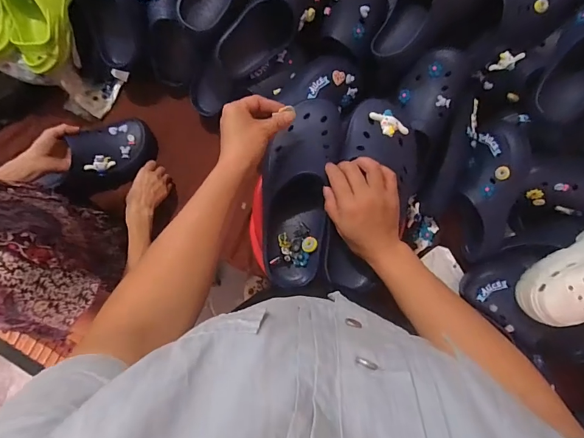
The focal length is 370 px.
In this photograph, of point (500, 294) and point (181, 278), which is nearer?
point (181, 278)

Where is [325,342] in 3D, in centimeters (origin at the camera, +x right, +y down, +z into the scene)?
(2.4, 8.9, 26.8)

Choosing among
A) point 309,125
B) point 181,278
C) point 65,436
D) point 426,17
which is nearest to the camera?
point 65,436

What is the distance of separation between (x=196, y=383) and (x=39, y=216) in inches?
19.91

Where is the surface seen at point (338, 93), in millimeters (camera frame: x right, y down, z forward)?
(96, -257, 767)

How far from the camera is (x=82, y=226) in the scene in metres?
0.687

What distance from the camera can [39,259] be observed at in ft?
1.613

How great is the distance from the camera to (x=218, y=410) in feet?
0.644

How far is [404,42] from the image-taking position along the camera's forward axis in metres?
0.708

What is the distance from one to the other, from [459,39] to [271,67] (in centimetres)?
37.5

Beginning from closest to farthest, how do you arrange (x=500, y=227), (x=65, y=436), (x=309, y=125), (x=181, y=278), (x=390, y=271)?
(x=65, y=436), (x=181, y=278), (x=390, y=271), (x=309, y=125), (x=500, y=227)

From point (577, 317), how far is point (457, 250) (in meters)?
0.257

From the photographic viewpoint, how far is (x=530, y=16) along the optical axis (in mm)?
727

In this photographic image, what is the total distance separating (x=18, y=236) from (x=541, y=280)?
2.720 ft

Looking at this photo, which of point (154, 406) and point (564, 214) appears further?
point (564, 214)

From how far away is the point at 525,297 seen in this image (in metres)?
0.676

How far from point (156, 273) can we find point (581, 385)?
866 millimetres

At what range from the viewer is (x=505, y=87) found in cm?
76.0

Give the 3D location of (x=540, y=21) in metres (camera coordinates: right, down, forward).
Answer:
(0.485, -0.385, 0.726)

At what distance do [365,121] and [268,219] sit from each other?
0.212 m

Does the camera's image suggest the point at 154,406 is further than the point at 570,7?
No

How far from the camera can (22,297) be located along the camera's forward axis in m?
0.460

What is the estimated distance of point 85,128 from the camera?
889mm
